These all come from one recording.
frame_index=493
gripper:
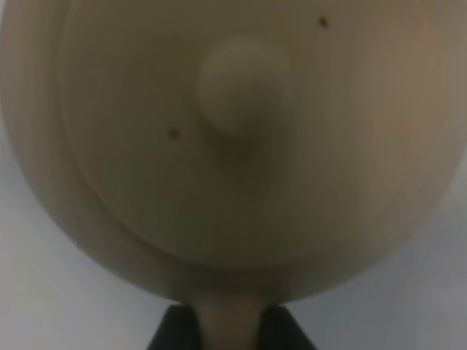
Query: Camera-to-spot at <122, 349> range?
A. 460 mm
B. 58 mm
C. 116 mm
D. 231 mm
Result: D
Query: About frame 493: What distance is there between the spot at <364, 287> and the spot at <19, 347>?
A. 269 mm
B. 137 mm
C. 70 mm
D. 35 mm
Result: B
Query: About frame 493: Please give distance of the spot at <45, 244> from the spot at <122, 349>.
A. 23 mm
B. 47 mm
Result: B
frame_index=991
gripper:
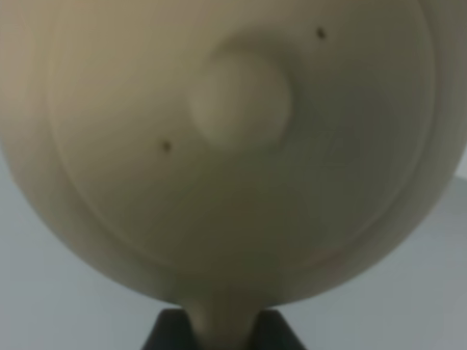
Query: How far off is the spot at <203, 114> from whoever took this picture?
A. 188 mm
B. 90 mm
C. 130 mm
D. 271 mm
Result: B
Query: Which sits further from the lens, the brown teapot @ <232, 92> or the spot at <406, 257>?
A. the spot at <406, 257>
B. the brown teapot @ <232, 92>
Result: A
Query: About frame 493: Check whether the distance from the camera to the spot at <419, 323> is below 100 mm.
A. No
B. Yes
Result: A
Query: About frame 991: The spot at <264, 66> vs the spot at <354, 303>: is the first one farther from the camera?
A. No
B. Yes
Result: A
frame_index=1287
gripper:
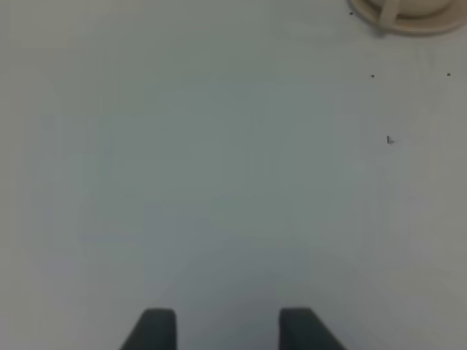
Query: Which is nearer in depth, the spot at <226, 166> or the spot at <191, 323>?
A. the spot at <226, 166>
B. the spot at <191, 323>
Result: B
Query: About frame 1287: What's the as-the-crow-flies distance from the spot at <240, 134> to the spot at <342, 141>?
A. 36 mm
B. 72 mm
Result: B
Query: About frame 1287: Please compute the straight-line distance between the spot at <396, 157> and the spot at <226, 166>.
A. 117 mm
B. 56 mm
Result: A
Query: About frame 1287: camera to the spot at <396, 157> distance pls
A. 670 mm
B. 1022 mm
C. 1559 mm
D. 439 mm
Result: D
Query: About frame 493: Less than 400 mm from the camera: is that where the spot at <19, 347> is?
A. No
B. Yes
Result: B
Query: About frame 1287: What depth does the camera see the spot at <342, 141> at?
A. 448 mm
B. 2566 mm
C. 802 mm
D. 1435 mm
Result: A
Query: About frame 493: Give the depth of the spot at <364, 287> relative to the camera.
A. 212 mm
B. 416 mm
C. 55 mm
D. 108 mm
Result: A
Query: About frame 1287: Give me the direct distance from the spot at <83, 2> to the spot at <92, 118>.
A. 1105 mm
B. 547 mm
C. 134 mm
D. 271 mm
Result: C
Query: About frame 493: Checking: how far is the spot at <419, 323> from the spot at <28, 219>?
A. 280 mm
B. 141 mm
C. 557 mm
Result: B
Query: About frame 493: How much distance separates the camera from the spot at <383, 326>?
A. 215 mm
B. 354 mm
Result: A
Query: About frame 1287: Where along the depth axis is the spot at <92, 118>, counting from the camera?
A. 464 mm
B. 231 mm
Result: A
